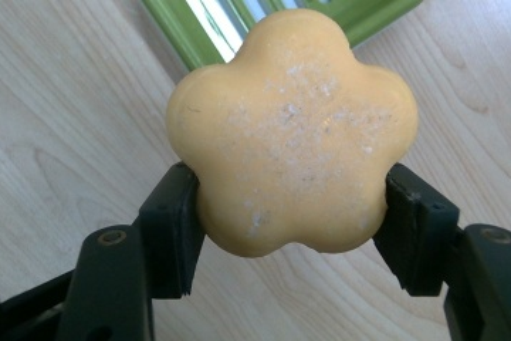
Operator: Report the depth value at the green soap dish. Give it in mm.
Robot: 128 mm
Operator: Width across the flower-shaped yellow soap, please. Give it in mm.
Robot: 59 mm
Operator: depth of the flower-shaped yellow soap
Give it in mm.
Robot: 68 mm
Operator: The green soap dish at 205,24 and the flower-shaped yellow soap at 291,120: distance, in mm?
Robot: 84 mm
